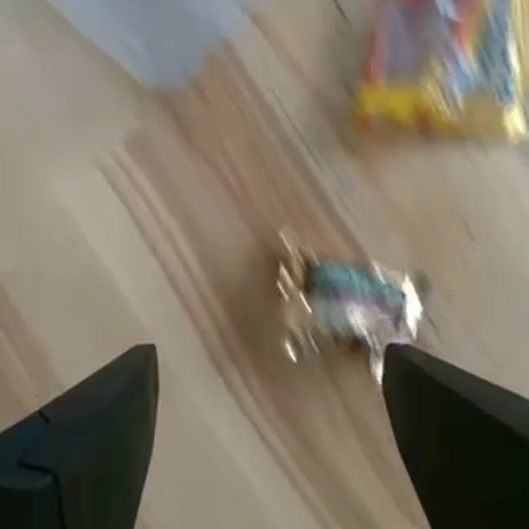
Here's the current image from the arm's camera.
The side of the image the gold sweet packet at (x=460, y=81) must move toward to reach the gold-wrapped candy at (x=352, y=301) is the left.
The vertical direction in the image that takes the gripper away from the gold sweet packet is down.
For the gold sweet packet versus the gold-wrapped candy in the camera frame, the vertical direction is up.
